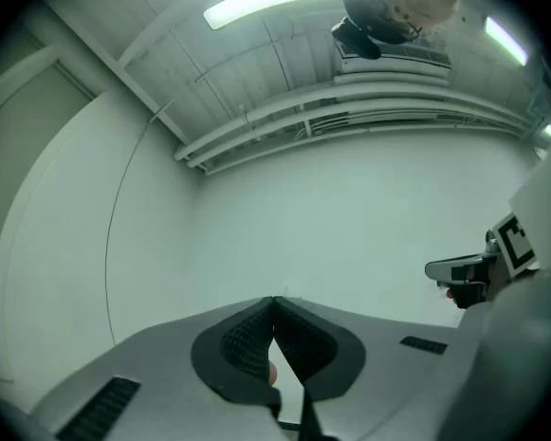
**Question:** I'd like the distance from the camera to the plain white wall at (347, 214). Report lengths in meters.
**Answer:** 1.11

**Question:** Which is closest to the camera between the point at (229, 179) and the point at (383, 155)?
**Answer:** point at (383, 155)

**Question:** what is distance of the point at (287, 155) to the camera
Report lengths in meters.
**Answer:** 1.61

**Question:** How far apart are the point at (287, 155) and the plain white wall at (347, 214) in real space, point to point (meters)?
**Answer:** 0.99

**Question:** Can you tell how far the point at (169, 204) is from the camera (meters)?
**Answer:** 1.38

**Question:** distance from camera to the point at (354, 292) (meters)?
**Answer:** 0.85

